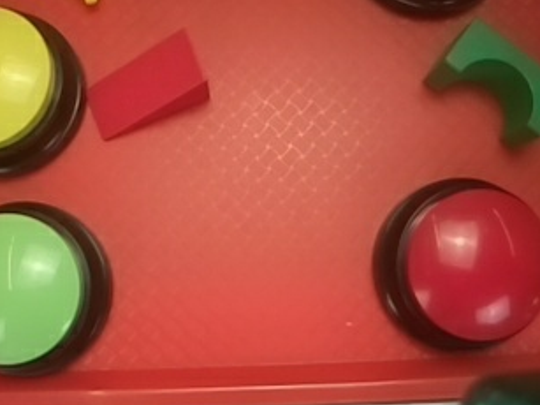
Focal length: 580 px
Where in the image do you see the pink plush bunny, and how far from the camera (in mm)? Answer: no pink plush bunny in this image
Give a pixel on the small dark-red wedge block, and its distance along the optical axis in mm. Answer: 148,87, 296 mm
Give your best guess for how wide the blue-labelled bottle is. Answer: blue-labelled bottle not visible
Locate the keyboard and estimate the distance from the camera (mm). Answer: not found
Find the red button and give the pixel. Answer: 468,259
